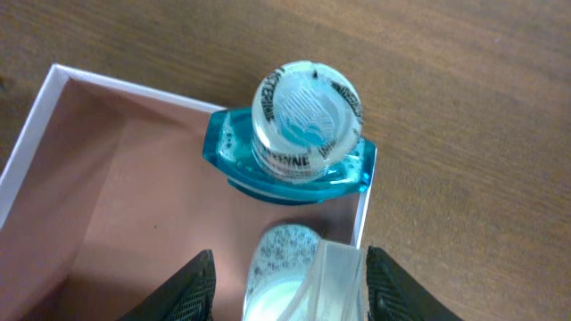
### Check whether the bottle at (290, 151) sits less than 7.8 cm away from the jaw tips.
Yes

